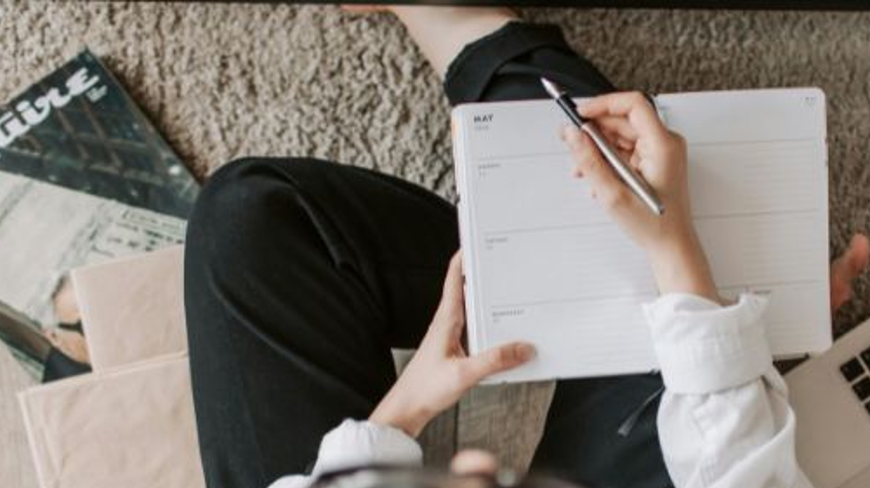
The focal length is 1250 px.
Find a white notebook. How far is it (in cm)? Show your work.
Location: (605, 270)
Edges: (466, 256), (827, 200)
Apparent size = √((827 − 466)² + (256 − 200)²) = 365 px
True size ≈ 26.8 cm
Depth = focal length × true size / apparent size = 1250 × 26.8 / 365 = 91.8 cm
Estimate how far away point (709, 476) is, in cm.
85.8
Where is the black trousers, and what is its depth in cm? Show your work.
Location: (367, 299)
Edges: (190, 273), (659, 377)
Apparent size = √((659 − 190)² + (377 − 273)²) = 480 px
True size ≈ 37.2 cm
Depth = focal length × true size / apparent size = 1250 × 37.2 / 480 = 96.9 cm
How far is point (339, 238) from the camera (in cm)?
97.5
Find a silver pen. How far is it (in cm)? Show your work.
Location: (605, 148)
Edges: (542, 79), (660, 212)
Apparent size = √((660 − 542)² + (212 − 79)²) = 178 px
True size ≈ 12.2 cm
Depth = focal length × true size / apparent size = 1250 × 12.2 / 178 = 85.7 cm
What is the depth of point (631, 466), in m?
0.971
